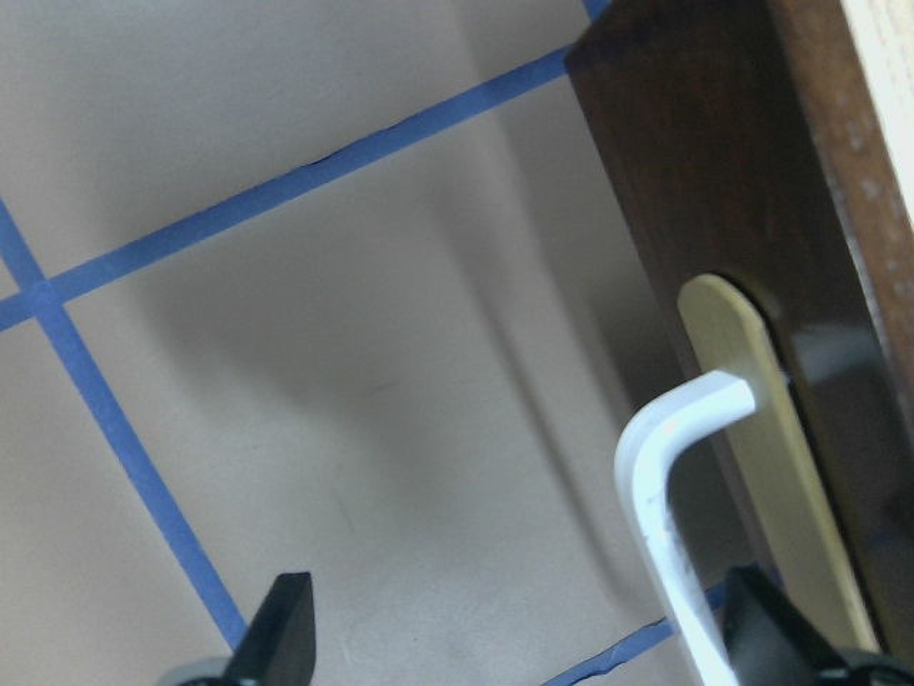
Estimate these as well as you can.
Cam view up-or-down from the gripper's centerline for the white bar handle = Up.
depth reading for the white bar handle = 5.7 in.
gripper lateral delta to the white bar handle = 1.7 in right.
